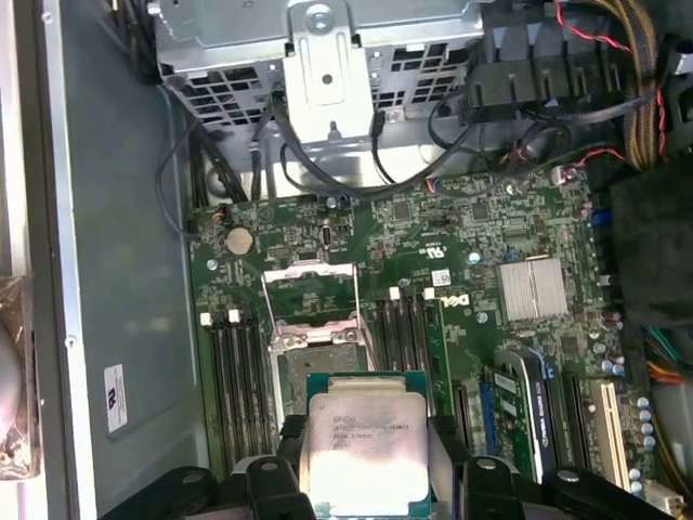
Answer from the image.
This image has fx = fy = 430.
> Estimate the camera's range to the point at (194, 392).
30.5cm
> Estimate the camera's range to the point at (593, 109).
26.6cm
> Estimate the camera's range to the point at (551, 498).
10.3cm
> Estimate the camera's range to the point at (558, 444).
30.4cm
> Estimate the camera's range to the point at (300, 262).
30.1cm
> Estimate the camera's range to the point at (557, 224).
32.0cm
